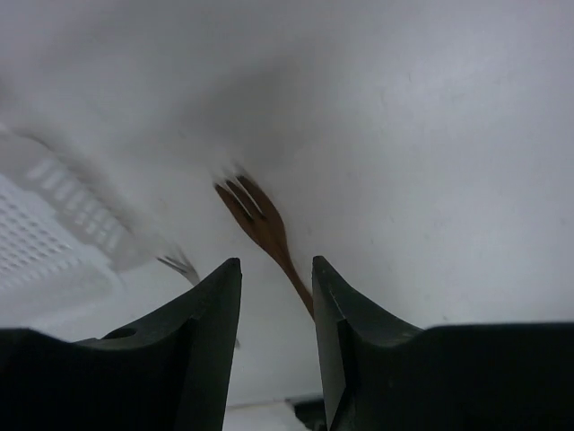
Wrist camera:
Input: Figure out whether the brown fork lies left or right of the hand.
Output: Left.
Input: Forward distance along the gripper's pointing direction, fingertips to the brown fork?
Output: Approx. 2.2 inches.
